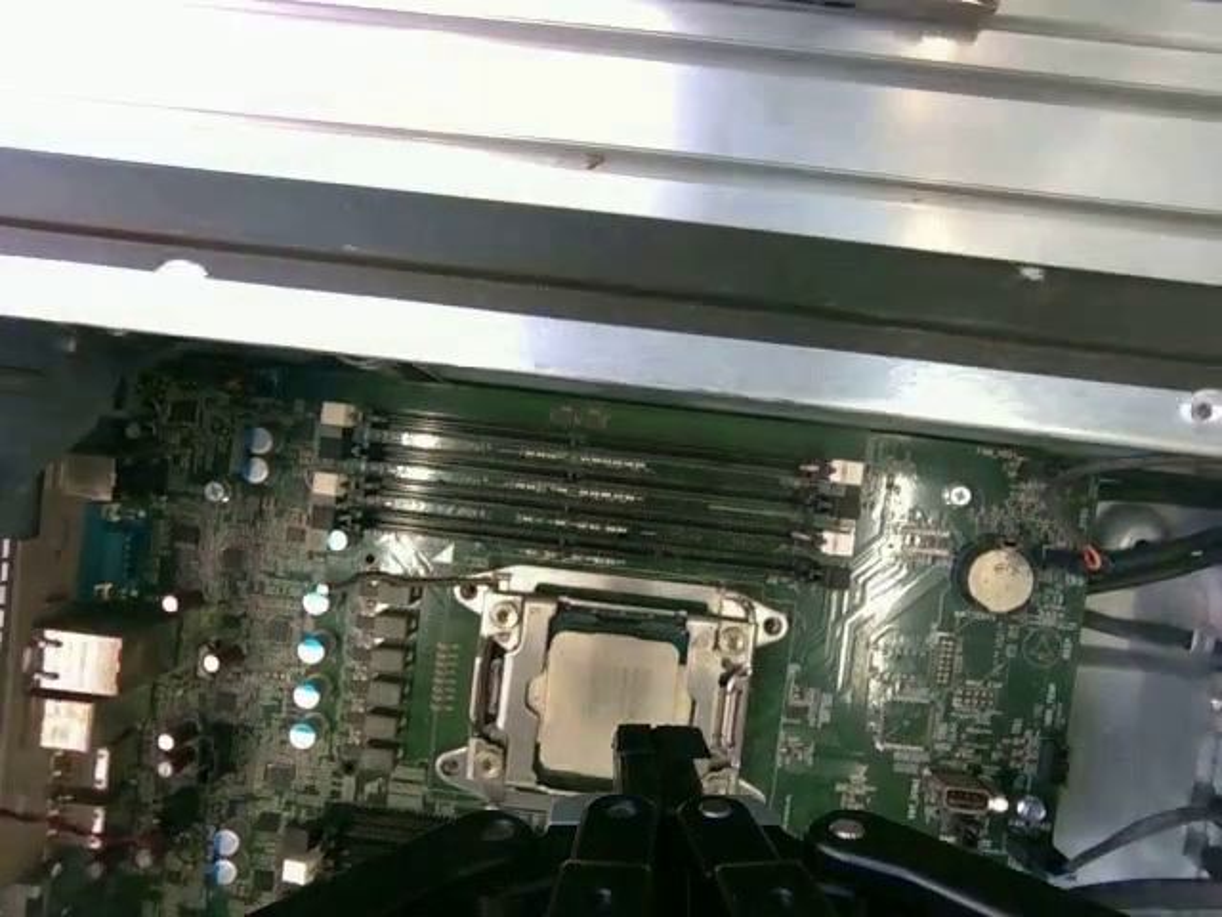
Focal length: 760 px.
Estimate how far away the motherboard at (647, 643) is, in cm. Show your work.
Actual span ≈ 30.7 cm
Edge pixels: (43, 634), (1076, 651)
Apparent span = sqrt((1076 - 43)^2 + (651 - 634)^2) = 1033 px
Depth = focal length * actual span / apparent span = 760 * 30.7 / 1033 = 22.6 cm
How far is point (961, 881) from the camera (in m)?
0.098
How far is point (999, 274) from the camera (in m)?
0.083
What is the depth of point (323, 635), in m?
0.237
